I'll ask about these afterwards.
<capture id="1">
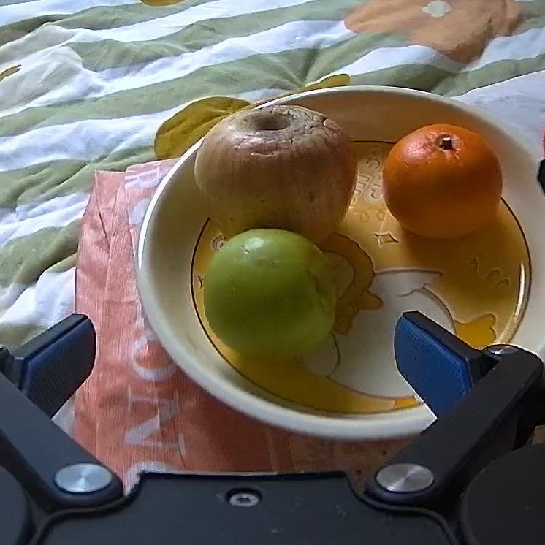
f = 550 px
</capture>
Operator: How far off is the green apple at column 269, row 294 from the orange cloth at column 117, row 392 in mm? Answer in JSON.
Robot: {"answer_mm": 79}
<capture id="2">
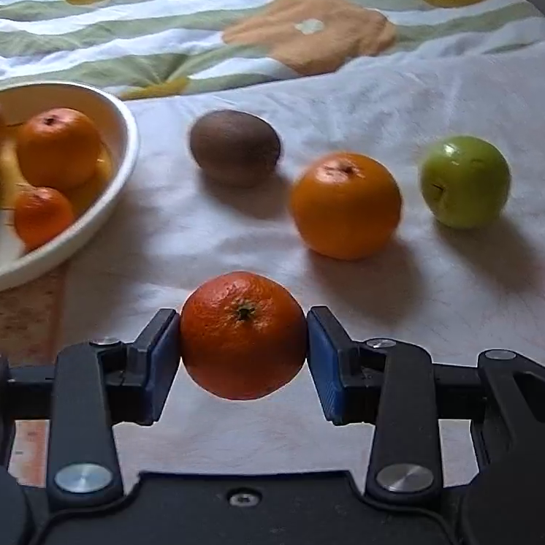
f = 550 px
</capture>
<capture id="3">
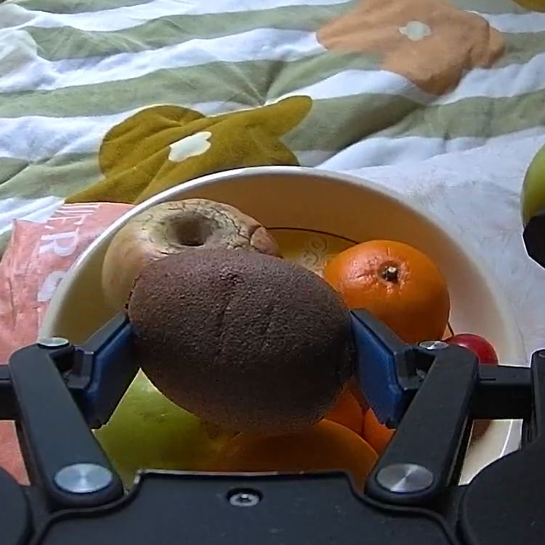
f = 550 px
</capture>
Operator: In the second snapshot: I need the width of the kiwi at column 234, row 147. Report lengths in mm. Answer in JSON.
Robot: {"answer_mm": 58}
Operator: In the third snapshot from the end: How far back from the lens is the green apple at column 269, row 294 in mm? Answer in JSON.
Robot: {"answer_mm": 195}
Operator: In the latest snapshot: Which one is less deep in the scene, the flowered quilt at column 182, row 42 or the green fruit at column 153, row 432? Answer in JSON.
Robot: {"answer": "green fruit"}
